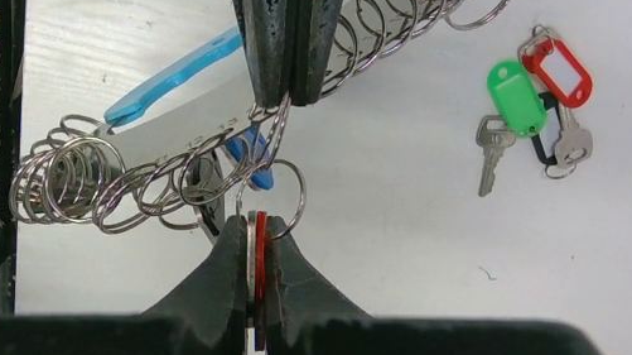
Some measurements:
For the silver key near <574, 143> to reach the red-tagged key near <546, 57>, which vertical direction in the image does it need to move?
up
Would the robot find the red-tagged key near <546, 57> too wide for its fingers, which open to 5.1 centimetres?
no
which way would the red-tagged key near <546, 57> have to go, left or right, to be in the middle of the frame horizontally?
left
